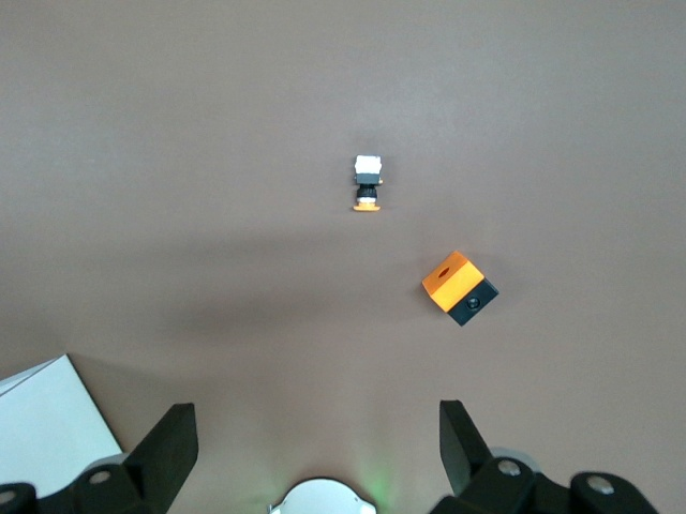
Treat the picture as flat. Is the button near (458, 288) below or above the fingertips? The button near (458, 288) appears above the fingertips in the picture.
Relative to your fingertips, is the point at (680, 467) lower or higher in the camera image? The point at (680, 467) is lower in the camera image.
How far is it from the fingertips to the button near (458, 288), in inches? The gap is 16.8 in.
